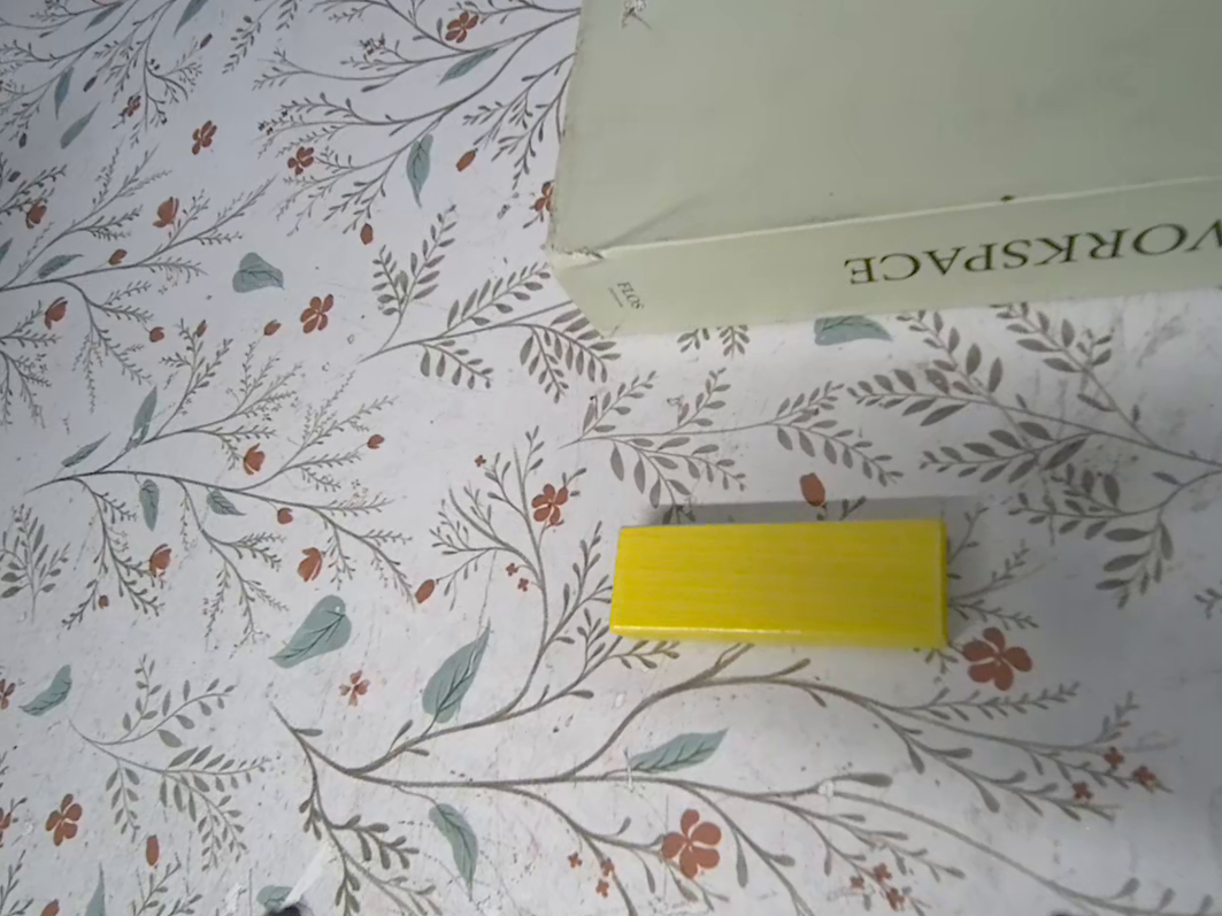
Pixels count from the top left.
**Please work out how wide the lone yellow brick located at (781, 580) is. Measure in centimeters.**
3.0 centimeters

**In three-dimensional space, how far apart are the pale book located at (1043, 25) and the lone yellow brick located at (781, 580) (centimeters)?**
14.5 centimeters

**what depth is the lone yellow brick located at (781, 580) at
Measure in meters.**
0.204 meters

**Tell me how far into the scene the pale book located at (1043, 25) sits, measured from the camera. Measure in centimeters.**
19.2 centimeters

